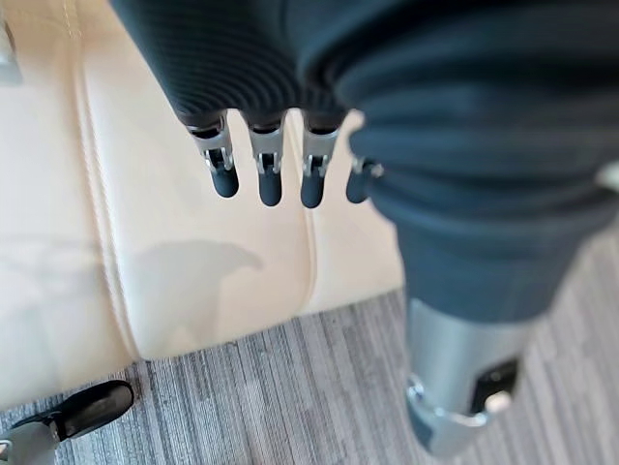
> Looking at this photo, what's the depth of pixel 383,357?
78.0 cm.
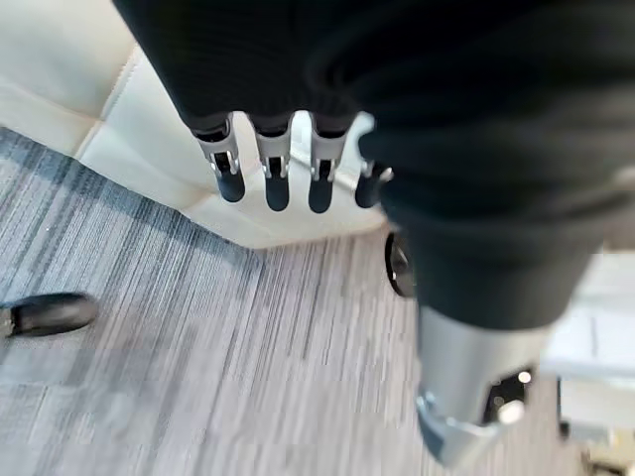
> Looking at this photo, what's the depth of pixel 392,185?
6.8 cm.
